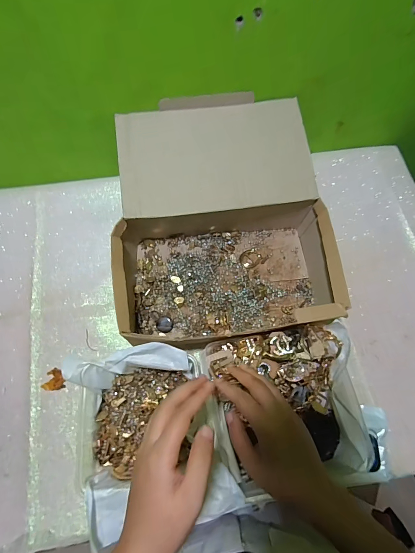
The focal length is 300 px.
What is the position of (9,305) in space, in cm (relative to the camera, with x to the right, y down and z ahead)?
(-34.1, 5.0, 51.8)

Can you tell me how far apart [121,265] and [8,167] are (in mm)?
339

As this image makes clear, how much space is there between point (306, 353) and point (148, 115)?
1.486ft

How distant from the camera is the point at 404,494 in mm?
1104

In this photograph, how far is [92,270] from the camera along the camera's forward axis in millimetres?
551

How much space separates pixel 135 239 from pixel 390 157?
553 millimetres

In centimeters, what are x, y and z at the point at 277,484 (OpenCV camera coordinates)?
(6.6, 19.7, 28.4)

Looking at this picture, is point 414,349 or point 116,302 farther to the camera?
point 414,349

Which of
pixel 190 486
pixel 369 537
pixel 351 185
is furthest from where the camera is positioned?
pixel 351 185

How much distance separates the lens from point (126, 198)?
1.527ft

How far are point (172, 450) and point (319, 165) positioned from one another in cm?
60.5

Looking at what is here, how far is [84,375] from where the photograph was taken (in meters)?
0.406

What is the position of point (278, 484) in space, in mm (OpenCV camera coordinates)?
(67, 196, 283)

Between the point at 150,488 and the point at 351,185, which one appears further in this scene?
the point at 351,185

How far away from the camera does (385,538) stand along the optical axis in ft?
0.840

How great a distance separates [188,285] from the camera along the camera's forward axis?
53.1cm

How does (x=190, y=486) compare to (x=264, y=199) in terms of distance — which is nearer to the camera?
(x=190, y=486)

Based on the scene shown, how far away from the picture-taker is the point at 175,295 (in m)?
0.525

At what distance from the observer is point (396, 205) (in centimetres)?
59.8

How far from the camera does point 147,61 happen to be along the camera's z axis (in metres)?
0.460

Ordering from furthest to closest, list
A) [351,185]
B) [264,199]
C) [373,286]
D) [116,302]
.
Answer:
[351,185] → [373,286] → [264,199] → [116,302]

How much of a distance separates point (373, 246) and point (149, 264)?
431mm

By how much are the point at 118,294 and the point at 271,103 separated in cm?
40.5
